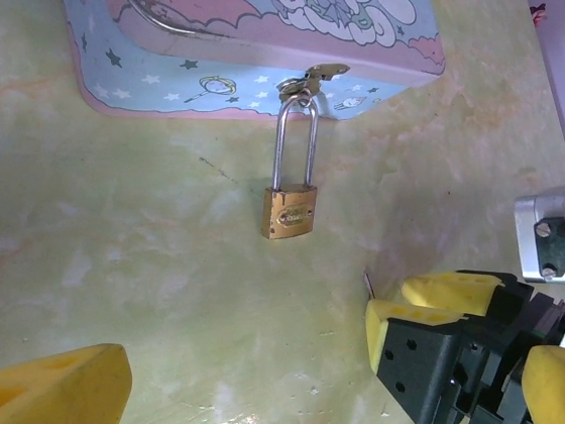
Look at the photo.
Looking at the wrist camera feed, what's the up/down separation between the tin located at (x=250, y=35) and the gripper's pointing line? (Unit: centimeters)
=> In the end effector frame, the vertical misalignment between the approach axis and the tin located at (x=250, y=35) is 6.0 cm up.
What is the remaining forward travel for the fingers to reach the tin located at (x=250, y=35)? (Unit: centimeters)
=> The forward offset of the tin located at (x=250, y=35) from the gripper's fingertips along the gripper's axis is 8.1 cm.
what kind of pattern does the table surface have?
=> it has a mottled, marble-like pattern in greenish yellow tones.
How far do I need to slide sideways to line up with the tin located at (x=250, y=35)? (Unit: centimeters)
=> Lining my fingers up with the tin located at (x=250, y=35) takes a sideways move of 2.7 cm left.
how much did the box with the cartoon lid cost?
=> can't tell from the photo
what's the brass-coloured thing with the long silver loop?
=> a padlock
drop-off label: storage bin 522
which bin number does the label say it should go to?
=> bin 522
